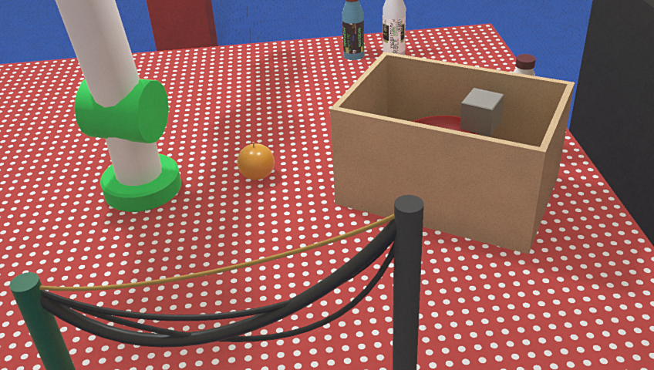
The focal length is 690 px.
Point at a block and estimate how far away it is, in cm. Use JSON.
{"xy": [481, 112], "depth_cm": 100.2}
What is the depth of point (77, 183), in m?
1.159
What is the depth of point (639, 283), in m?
0.907
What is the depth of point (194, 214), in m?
1.073
